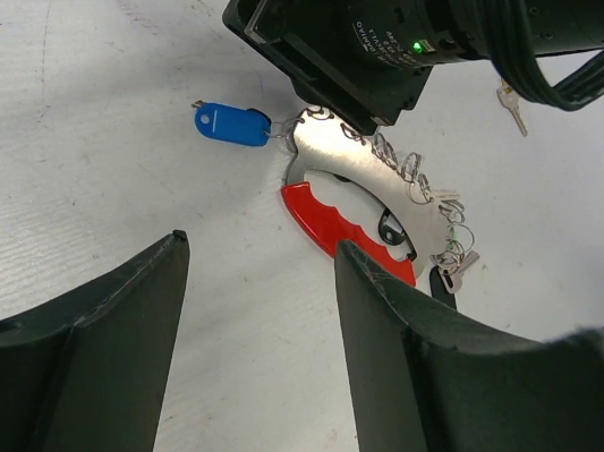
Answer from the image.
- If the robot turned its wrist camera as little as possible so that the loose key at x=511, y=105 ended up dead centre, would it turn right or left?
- right
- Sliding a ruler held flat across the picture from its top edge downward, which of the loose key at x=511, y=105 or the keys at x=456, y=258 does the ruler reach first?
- the loose key
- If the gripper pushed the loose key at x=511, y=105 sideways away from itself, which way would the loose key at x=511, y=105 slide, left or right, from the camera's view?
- right
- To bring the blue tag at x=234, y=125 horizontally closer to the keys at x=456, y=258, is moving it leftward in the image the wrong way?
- yes
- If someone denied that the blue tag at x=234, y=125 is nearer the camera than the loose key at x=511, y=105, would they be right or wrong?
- wrong
